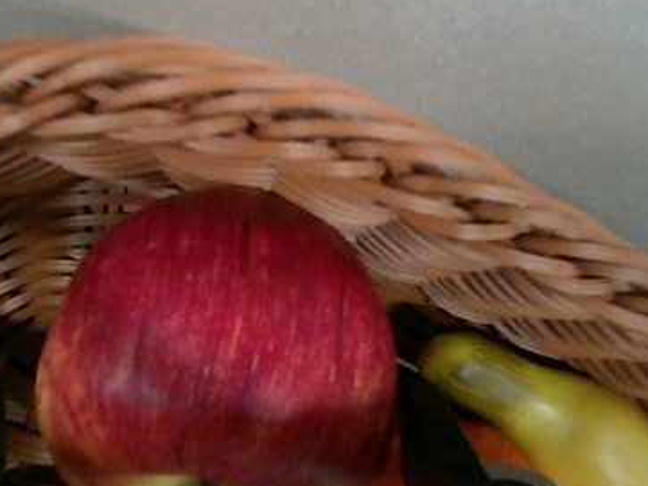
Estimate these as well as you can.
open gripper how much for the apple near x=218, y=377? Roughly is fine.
6 cm

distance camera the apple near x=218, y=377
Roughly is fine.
11 cm

